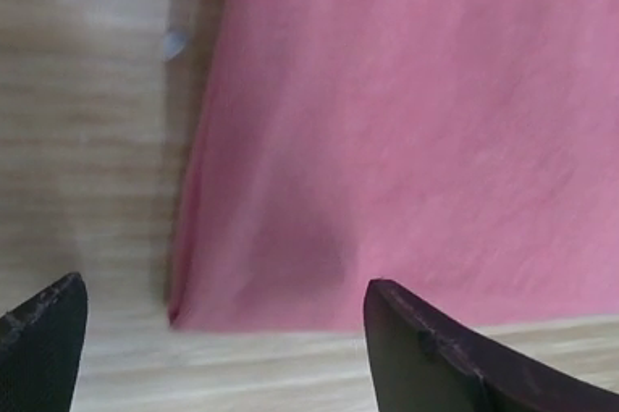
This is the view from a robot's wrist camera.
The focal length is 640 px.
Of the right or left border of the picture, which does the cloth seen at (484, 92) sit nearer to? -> right
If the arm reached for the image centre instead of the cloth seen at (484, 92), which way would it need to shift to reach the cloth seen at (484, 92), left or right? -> right
